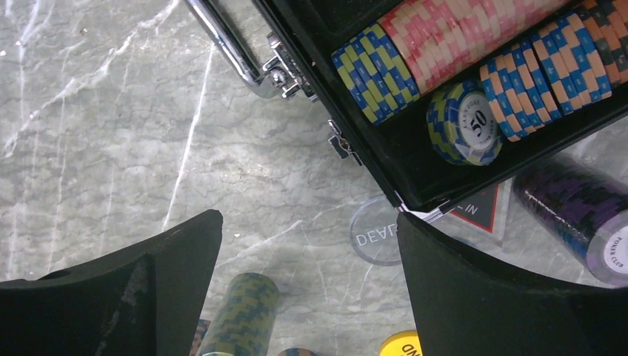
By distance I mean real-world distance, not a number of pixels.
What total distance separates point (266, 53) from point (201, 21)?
36 millimetres

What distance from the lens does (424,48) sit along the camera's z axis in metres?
0.127

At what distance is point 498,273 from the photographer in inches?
3.01

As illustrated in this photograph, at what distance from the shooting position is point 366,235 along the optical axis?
0.691ft

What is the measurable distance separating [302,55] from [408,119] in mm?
59

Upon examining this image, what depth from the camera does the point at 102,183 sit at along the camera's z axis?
8.46 inches

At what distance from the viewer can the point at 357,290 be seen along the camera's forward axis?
232 mm

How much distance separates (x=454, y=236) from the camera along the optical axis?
21.0 centimetres

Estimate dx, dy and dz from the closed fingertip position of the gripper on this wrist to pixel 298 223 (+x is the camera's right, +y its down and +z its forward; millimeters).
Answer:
(-8, 13, 66)

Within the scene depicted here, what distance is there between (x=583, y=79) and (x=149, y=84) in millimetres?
215

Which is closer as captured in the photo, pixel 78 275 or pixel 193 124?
pixel 78 275

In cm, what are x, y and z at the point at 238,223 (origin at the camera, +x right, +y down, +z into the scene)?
(-5.5, 3.2, 21.8)

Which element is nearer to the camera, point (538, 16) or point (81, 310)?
point (81, 310)

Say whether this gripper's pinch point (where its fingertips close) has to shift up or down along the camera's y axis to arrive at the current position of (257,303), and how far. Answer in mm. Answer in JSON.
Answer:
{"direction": "down", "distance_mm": 64}

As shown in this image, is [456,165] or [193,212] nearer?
[456,165]

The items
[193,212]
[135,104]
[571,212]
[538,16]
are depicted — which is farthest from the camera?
[193,212]

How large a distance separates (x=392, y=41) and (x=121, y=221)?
213mm

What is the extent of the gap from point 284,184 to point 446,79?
11.2cm

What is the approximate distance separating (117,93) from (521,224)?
264mm

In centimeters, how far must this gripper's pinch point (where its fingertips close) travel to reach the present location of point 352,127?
4.7

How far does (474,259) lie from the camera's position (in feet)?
0.290

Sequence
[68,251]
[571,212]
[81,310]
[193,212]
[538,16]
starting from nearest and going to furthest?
[81,310] < [538,16] < [571,212] < [193,212] < [68,251]

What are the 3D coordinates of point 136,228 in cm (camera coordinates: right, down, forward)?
(-13.0, 3.7, 22.6)

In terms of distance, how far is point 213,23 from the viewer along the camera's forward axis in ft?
0.541

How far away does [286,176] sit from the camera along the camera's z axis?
0.203 metres

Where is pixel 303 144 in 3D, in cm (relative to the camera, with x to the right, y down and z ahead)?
(-1.0, -1.9, 19.5)

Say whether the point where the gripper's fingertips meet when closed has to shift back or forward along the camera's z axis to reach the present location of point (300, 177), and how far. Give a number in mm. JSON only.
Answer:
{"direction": "forward", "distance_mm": 53}
